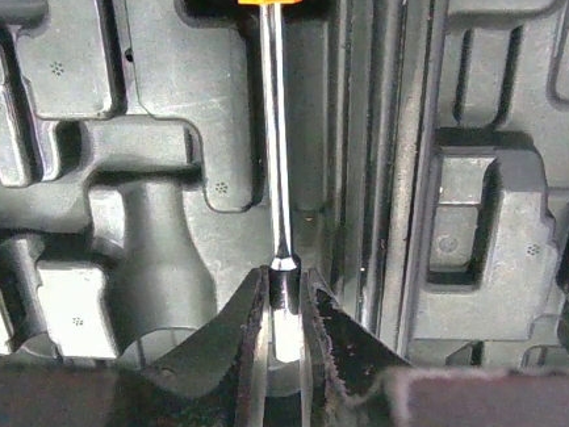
Say how far the spot at pixel column 34, row 150 is from the spot at pixel column 218, row 376. (Unit: cm)
10.4cm
Find the depth of the spot at pixel column 327, row 63. (Unit: cm)
12.5cm
For my depth test, please say which of the spot at pixel column 423, row 217 and the spot at pixel column 3, row 291 is the farther object.
the spot at pixel column 3, row 291
Which is at less depth: the spot at pixel column 34, row 150 or the spot at pixel column 67, row 225?
the spot at pixel column 34, row 150
